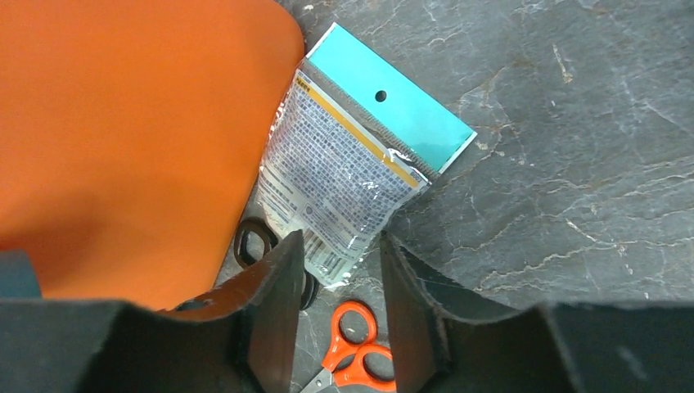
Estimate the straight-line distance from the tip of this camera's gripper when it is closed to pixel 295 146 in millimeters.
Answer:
47

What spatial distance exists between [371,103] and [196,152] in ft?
0.248

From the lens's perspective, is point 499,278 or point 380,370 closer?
point 499,278

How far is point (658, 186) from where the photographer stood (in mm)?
99

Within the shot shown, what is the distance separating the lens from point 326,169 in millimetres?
155

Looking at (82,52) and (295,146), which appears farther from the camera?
(295,146)

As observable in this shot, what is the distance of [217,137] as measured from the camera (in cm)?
15.1

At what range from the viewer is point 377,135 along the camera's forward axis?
0.471 ft

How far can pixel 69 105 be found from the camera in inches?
3.95

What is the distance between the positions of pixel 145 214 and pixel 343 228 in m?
0.083

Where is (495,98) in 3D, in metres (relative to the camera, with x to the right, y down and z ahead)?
(0.051, -0.034, 0.120)

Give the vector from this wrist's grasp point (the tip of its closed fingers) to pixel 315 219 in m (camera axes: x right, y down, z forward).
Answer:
(-0.012, -0.007, 0.012)

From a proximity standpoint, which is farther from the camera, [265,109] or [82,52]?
[265,109]

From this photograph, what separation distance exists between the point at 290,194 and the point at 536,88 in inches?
4.25

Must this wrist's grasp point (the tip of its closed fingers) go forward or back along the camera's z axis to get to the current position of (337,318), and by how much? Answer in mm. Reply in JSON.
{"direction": "forward", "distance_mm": 24}

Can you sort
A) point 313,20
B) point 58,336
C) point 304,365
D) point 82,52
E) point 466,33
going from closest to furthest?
point 58,336
point 82,52
point 466,33
point 313,20
point 304,365

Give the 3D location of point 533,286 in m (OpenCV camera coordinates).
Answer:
(0.065, 0.031, 0.122)

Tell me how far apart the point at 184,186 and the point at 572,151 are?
0.149m

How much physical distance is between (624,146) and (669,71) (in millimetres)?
21

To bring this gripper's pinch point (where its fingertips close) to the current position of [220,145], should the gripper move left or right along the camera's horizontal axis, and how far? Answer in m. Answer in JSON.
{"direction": "left", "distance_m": 0.054}

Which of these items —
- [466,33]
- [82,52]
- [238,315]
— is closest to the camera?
[238,315]

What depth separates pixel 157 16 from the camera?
0.347 feet

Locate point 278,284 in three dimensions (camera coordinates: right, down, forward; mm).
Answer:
(-17, 22, 90)

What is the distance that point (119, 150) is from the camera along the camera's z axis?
121mm

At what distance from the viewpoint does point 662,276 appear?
10.2 centimetres

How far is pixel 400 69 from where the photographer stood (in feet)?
0.451
